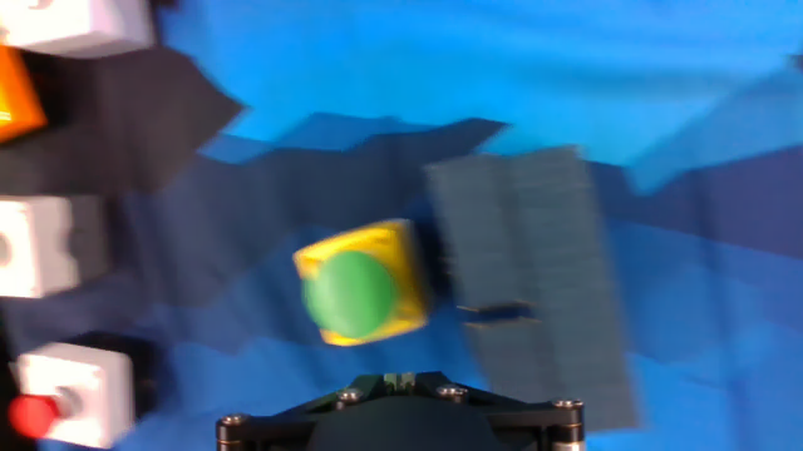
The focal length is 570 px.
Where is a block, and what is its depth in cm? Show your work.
Location: (54, 249)
Endpoints: (54, 197), (55, 292)
Size in the image = sqrt((55 - 54)^2 + (292 - 197)^2) = 95 px
True size ≈ 7.8 cm
Depth = focal length * true size / size in the image = 570 * 7.8 / 95 = 46.8 cm
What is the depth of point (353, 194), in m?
0.452
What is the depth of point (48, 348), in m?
0.490
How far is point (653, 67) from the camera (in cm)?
39.1
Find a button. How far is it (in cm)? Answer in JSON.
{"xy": [34, 414], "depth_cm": 45.2}
